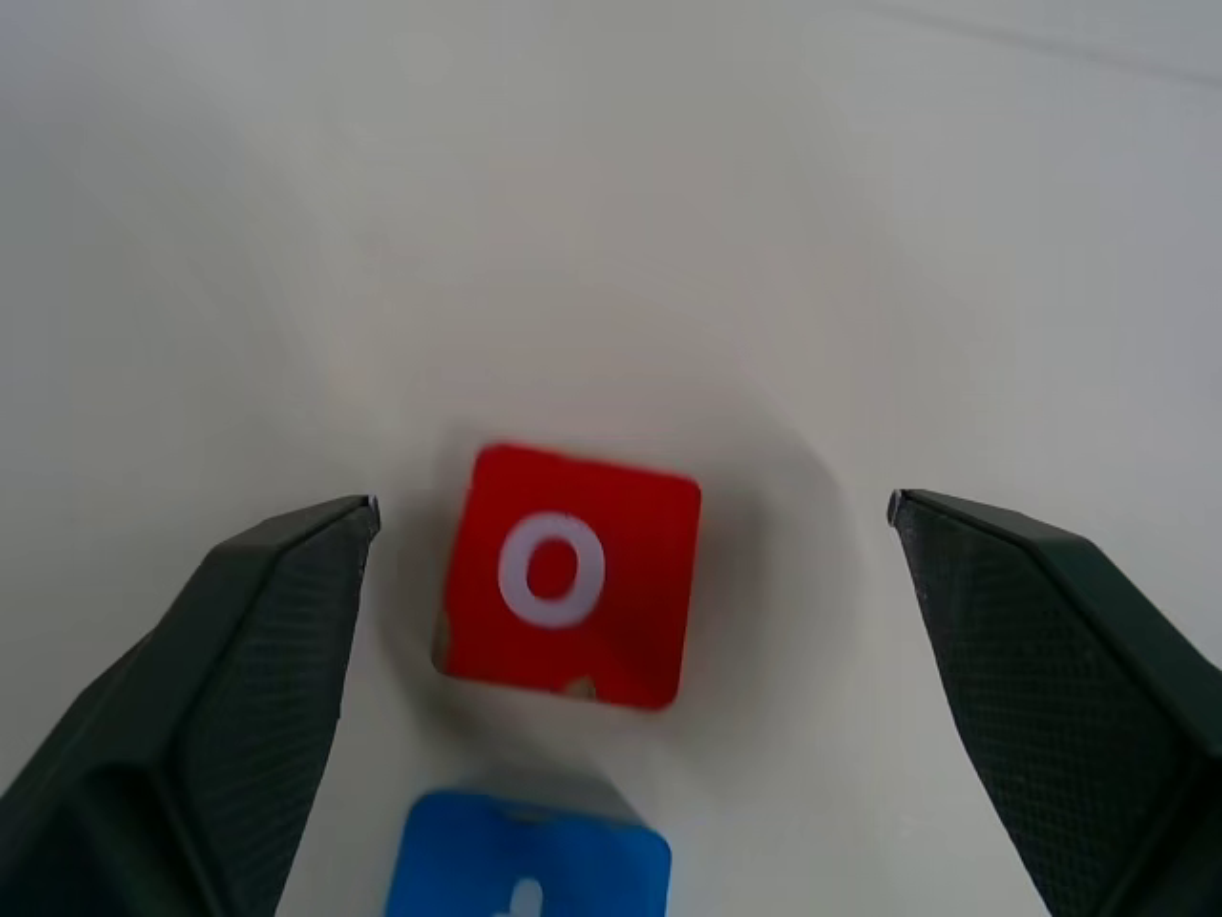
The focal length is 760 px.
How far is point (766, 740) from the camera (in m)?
0.10
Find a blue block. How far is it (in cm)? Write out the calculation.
Location: (529, 862)
Opposite edges: (398, 853), (671, 853)
Size in pixels = 671 - 398 = 273 px
Physical size: about 3.3 cm
Depth = focal length * physical size / size in pixels = 760 * 3.3 / 273 = 9.2 cm
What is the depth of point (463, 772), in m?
0.10
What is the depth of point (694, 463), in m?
0.12
